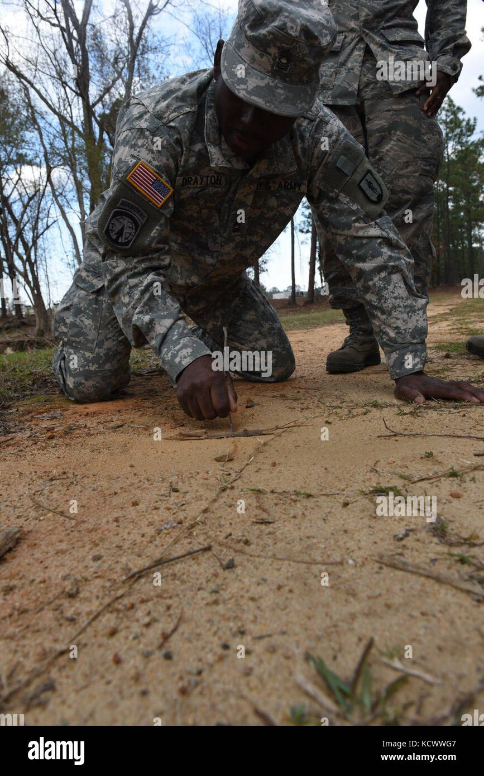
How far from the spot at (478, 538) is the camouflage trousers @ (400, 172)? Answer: 1116 mm
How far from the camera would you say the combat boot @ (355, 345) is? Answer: 1808 mm
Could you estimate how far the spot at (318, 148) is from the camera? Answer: 1433 mm
